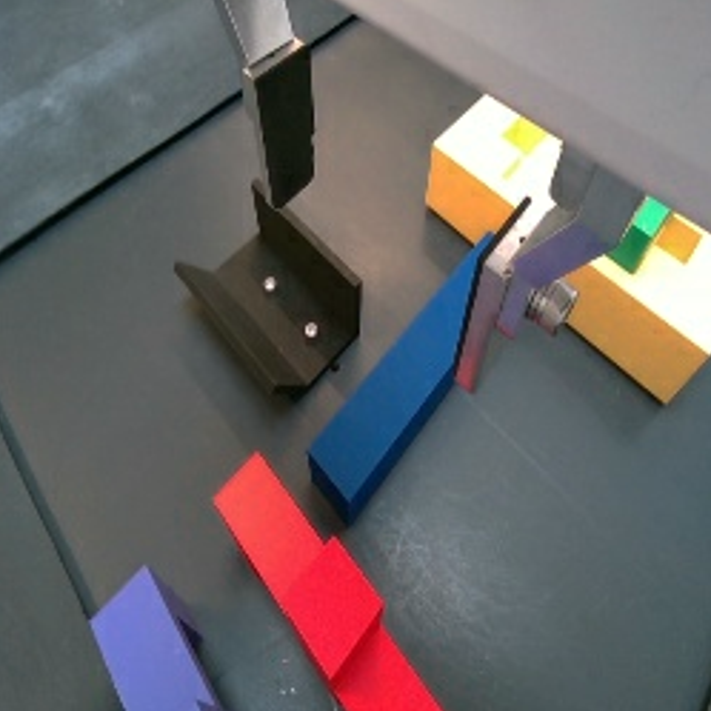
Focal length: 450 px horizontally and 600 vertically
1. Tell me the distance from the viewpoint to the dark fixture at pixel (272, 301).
36.2 centimeters
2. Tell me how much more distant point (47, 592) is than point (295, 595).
7.7 centimeters
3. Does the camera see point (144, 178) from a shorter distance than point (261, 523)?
nope
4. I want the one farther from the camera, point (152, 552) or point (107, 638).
point (152, 552)
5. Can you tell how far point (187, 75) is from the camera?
45.9 centimeters
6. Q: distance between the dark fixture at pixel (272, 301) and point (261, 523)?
17.0 centimeters
